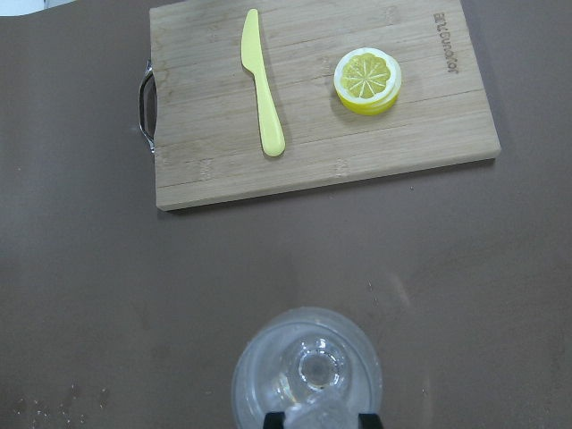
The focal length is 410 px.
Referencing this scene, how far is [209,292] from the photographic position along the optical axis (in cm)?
39.8

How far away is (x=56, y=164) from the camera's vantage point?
18.17 inches

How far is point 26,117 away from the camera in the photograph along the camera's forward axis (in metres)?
0.484

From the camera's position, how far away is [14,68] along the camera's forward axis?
0.505 metres

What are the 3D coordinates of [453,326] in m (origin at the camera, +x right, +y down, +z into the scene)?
(0.144, 0.098, 0.357)

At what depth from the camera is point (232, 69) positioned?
1.430 feet

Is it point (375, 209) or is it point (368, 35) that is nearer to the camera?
point (375, 209)

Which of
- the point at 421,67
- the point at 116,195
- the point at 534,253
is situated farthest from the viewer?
the point at 116,195

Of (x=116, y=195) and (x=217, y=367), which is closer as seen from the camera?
(x=217, y=367)

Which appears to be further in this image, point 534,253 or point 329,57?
point 329,57

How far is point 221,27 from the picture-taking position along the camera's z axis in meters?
0.452

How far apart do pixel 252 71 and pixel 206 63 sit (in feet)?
0.182

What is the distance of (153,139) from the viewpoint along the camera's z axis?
0.442 m

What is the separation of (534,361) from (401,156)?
0.206m

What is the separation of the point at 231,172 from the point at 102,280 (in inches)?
6.76

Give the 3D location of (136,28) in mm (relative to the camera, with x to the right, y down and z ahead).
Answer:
(-179, -220, 490)

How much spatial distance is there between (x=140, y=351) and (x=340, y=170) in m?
0.257

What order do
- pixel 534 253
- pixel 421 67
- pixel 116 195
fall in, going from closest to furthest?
pixel 534 253
pixel 421 67
pixel 116 195

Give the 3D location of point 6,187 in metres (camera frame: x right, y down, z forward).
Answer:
(-0.316, -0.029, 0.465)

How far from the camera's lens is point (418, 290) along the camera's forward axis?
0.368 m

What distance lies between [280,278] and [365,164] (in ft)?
0.443

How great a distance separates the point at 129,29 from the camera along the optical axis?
0.491 meters

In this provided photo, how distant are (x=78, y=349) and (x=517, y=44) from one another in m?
0.529
